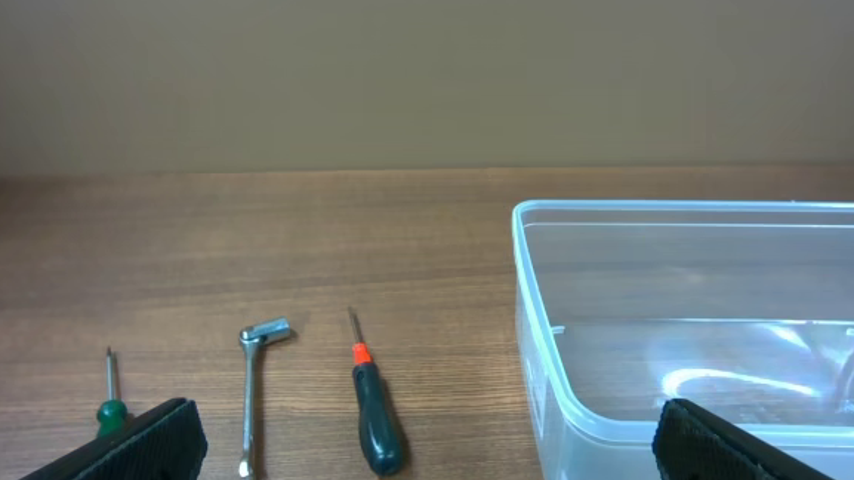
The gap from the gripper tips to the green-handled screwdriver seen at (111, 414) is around eleven inches.
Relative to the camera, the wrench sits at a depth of fourteen inches.
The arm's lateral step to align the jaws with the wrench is five inches left.
